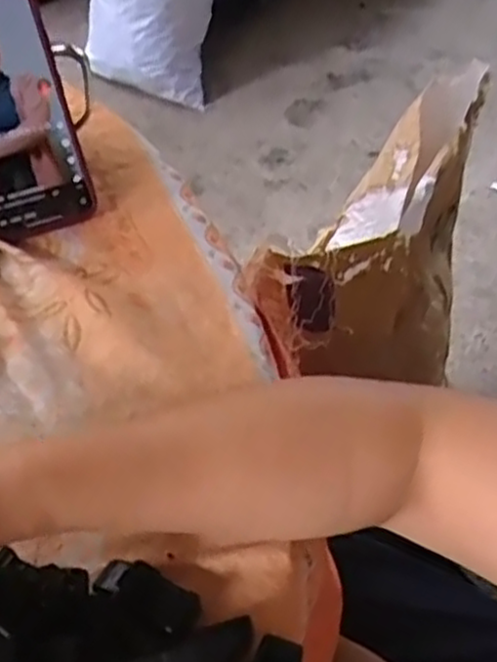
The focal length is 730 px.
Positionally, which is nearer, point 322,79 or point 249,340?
point 249,340

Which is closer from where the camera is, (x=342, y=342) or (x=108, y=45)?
(x=342, y=342)

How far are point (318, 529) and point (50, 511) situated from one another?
5.13 inches

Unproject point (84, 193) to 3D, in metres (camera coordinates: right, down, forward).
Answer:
(-0.108, -0.090, 0.490)

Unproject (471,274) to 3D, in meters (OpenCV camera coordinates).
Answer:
(0.413, -0.103, 1.369)

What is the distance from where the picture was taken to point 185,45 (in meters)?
1.37

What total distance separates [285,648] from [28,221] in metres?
0.32

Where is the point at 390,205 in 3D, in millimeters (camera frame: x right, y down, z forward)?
(164, -144, 859)

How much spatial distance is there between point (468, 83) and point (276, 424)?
643 millimetres

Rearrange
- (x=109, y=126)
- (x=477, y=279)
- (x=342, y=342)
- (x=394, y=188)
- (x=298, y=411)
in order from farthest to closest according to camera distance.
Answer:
(x=477, y=279) > (x=394, y=188) > (x=342, y=342) > (x=109, y=126) > (x=298, y=411)

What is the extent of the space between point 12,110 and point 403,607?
449 mm

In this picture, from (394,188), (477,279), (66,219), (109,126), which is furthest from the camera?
(477,279)

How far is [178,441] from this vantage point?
304 millimetres

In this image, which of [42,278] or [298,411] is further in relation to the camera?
[42,278]

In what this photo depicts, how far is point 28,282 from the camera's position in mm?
459

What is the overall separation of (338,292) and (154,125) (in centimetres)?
92.2

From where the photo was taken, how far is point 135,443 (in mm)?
303

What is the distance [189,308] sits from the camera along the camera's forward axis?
0.45 m

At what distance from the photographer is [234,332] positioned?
437mm

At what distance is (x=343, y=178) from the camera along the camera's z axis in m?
1.42

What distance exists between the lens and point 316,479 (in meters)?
0.33

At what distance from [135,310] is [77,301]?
0.04m

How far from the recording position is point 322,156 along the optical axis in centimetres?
139.1
